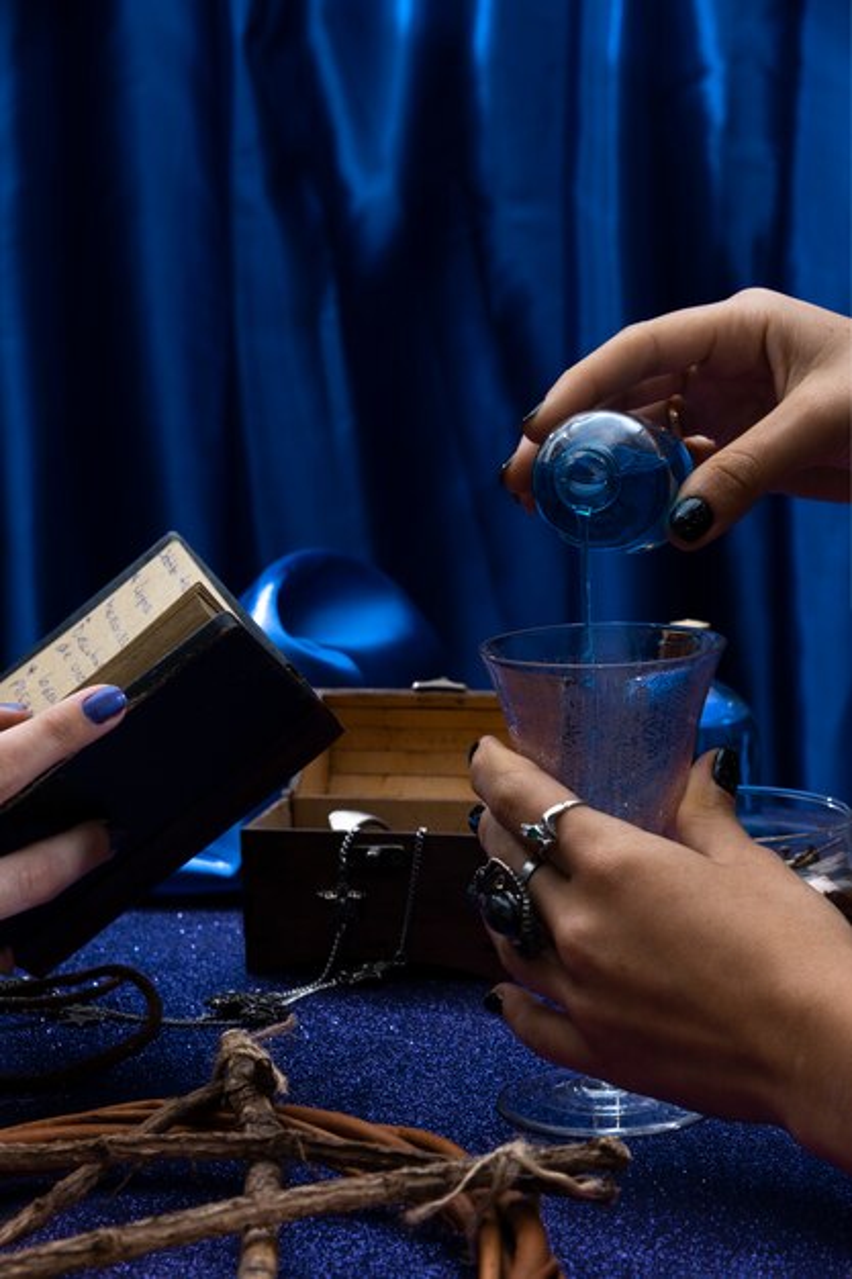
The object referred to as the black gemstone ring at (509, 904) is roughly 3.2 cm long.
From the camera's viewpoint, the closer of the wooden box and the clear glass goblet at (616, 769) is the clear glass goblet.
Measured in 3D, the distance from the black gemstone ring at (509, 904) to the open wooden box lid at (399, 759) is 36.2 cm.
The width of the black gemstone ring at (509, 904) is 2.2 cm.
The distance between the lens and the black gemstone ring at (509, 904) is 73.8 cm.
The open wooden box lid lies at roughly 109.7 cm from the camera.
